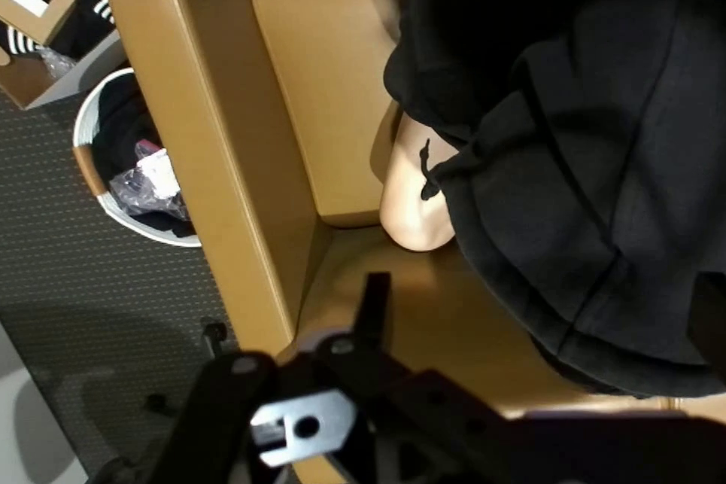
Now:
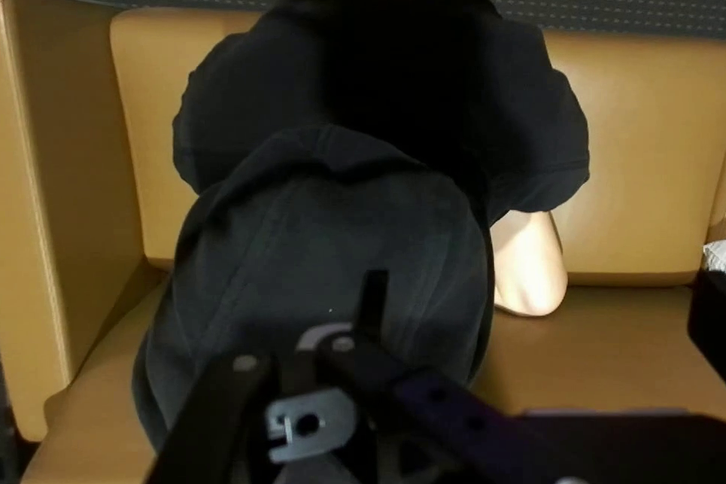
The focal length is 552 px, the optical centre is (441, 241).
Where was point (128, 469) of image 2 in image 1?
hidden
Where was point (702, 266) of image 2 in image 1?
out of view
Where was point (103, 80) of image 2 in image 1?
[256, 47]
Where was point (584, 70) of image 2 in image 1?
out of view
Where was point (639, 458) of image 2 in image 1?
on the gripper
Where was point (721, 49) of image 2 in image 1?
out of view
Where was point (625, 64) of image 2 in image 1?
out of view
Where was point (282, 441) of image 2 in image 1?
on the gripper
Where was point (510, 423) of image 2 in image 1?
on the gripper
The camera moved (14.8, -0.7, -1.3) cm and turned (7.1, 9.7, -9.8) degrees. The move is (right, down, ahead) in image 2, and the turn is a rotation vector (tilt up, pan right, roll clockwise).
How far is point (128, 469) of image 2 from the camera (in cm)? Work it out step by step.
Match in image 1: hidden, so can't triangulate
Depth ≈ 78.9 cm
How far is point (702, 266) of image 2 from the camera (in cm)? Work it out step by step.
Match in image 1: out of view, so can't triangulate
Depth ≈ 119.9 cm
